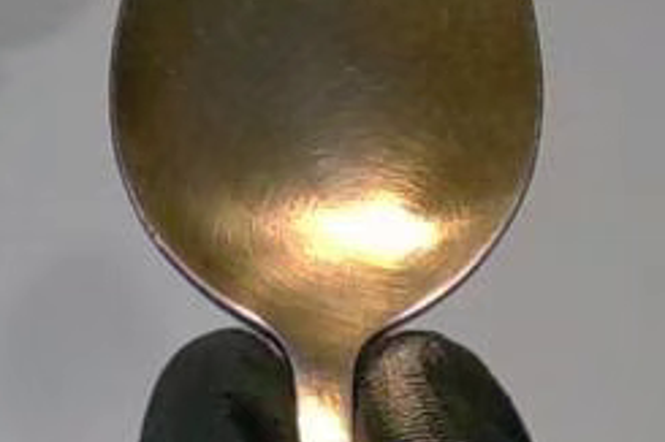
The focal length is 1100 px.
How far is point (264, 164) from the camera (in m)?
0.11
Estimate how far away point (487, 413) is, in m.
0.09
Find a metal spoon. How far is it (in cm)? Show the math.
Location: (324, 71)
Endpoints: (113, 111), (484, 251)
Size in pixels = sqrt((484 - 113)^2 + (251 - 111)^2) = 397 px
Physical size ≈ 4.1 cm
Distance from the camera = focal length * physical size / size in pixels = 1100 * 4.1 / 397 = 11.4 cm
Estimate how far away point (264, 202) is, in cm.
11.2
